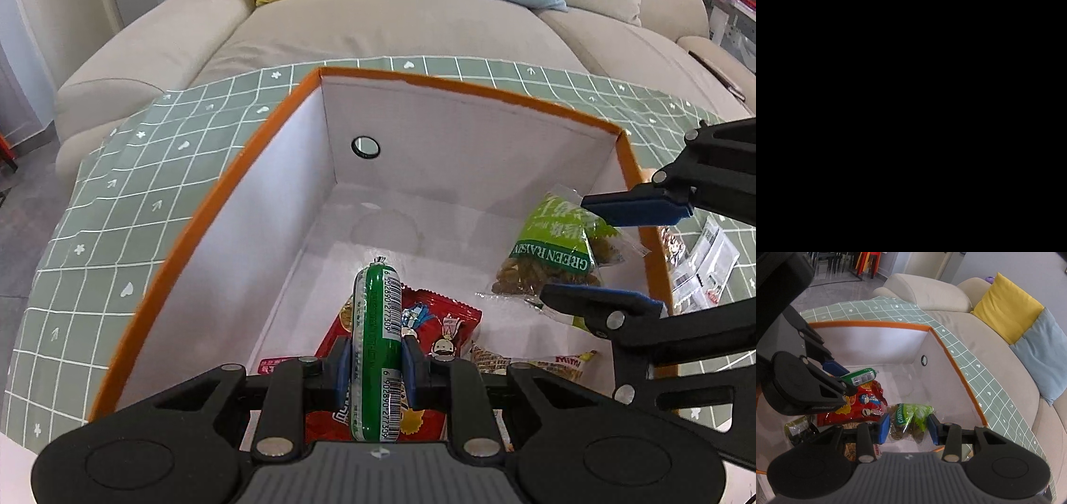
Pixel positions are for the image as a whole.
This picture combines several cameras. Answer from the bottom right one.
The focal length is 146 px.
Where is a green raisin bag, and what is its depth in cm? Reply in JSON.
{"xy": [911, 419], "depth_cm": 13.6}
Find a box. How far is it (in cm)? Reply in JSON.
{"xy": [873, 343], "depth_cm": 26.3}
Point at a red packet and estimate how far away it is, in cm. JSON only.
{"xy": [865, 405], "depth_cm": 23.1}
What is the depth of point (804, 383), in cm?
8.6
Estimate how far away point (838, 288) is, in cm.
141.0
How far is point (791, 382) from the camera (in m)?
0.073
